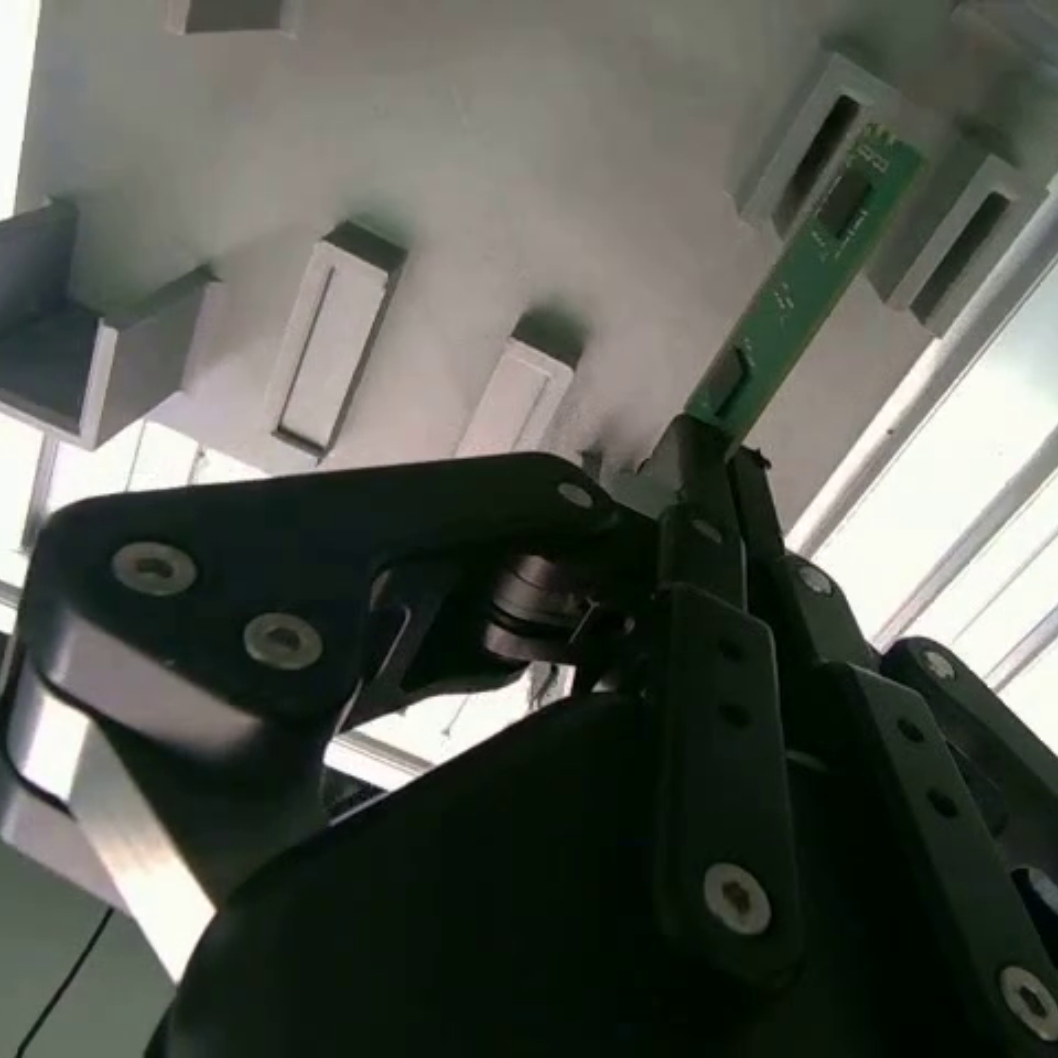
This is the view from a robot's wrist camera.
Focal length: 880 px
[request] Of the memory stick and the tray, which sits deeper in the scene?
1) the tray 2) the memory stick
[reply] 1
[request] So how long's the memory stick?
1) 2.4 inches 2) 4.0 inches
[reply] 1
